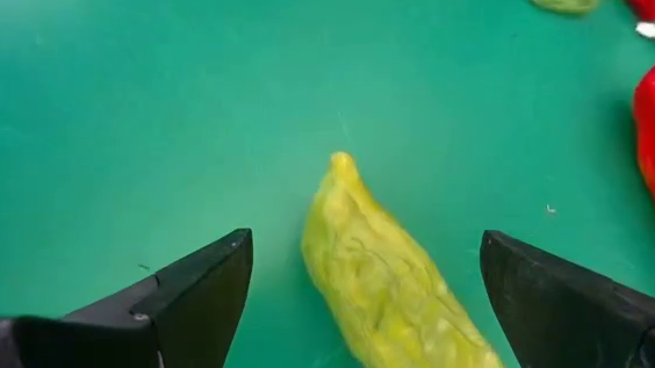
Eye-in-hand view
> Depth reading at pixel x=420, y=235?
The depth is 0.186 metres.
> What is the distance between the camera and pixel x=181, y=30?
Estimated at 0.203 metres.
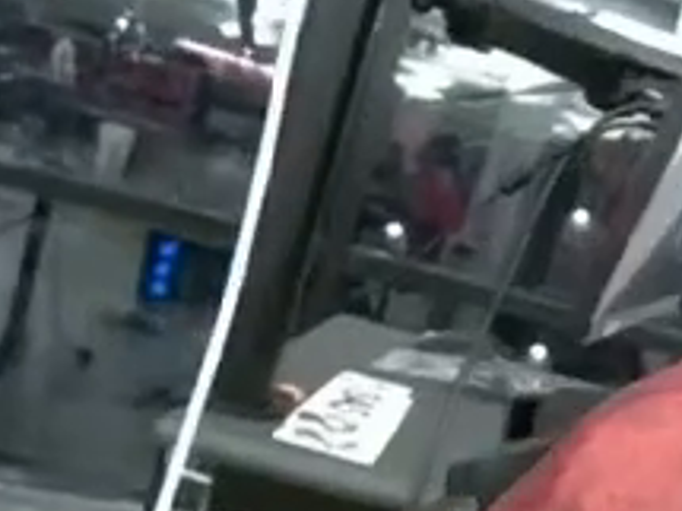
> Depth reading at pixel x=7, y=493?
The depth is 2.821 metres.
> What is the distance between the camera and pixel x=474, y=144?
Estimated at 2.819 metres.
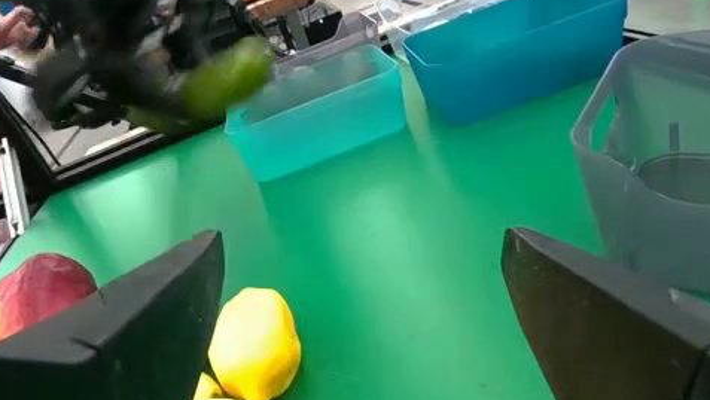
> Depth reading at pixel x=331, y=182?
The depth is 0.518 metres.
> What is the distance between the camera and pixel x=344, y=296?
Estimated at 0.366 metres.
